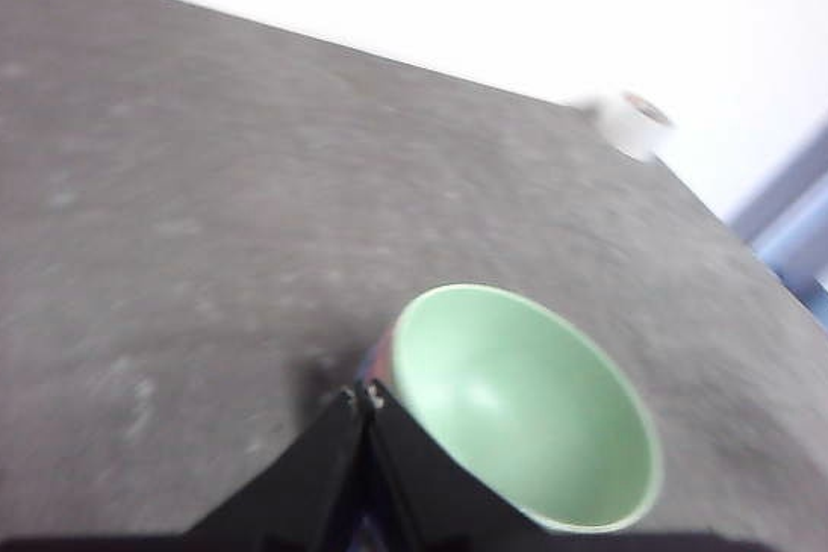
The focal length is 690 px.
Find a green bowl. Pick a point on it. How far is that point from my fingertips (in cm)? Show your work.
Where the fingertips would meet: pixel (363, 402), depth ≈ 13.3 cm
Green bowl: pixel (515, 392), depth ≈ 43.4 cm
Forward = object depth - fingertip depth = 43.4 - 13.3 = 30.1 cm
Right of the fingertips ≈ 9.5 cm
Down from the fingertips ≈ 5.4 cm
Total distance = √(forward² + right² + down²) = √(30.1² + 9.5² + 5.4²) = 32.0 cm
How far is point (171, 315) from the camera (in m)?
0.43
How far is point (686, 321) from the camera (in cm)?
75.4
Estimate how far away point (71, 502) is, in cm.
32.5
